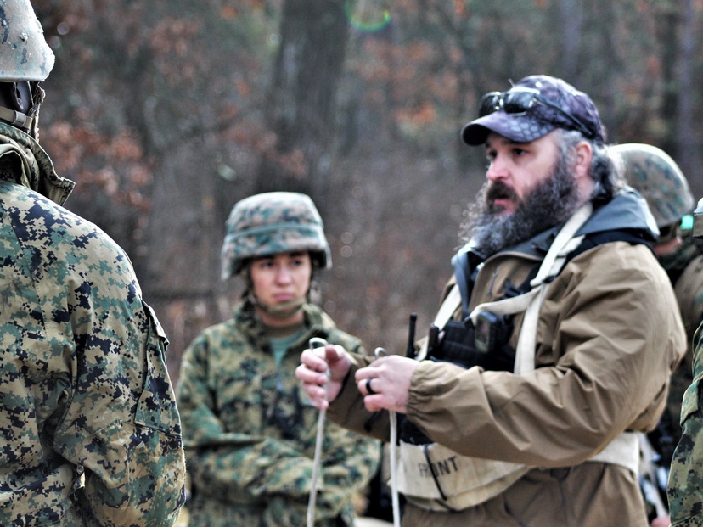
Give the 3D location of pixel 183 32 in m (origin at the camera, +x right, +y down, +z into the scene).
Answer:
(-2.54, -3.50, 13.53)

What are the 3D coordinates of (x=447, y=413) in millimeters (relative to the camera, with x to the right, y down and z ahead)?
(341, 537, 3190)

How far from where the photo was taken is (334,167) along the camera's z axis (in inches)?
548

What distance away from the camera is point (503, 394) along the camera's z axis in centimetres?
319

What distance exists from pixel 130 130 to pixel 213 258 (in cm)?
214

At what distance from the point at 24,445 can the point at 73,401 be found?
0.16 m

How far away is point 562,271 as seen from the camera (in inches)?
135

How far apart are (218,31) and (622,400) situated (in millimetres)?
18125

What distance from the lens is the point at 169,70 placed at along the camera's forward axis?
1421 centimetres

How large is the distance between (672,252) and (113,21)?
388 inches

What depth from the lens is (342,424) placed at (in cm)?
386

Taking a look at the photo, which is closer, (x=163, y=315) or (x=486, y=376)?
(x=486, y=376)

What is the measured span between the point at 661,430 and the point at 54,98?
830 cm

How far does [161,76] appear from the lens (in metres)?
14.3

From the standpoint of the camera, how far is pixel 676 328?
3458 millimetres

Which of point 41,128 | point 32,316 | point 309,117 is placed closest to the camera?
point 32,316

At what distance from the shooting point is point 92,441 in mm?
2378

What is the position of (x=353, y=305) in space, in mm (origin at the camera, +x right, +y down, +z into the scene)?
(28, 544, 11694)

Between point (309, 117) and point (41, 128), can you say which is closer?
point (41, 128)

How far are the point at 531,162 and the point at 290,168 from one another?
28.9 ft

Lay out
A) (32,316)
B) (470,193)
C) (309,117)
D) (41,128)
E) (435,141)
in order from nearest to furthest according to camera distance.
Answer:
(32,316)
(41,128)
(309,117)
(470,193)
(435,141)

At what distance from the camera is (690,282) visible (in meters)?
4.47
